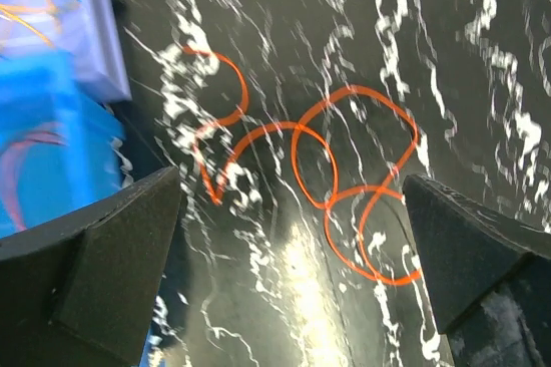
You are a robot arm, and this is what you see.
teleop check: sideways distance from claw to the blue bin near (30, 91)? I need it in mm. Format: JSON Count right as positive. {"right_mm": -190}
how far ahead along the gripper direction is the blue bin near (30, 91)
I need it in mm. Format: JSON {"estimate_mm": 115}
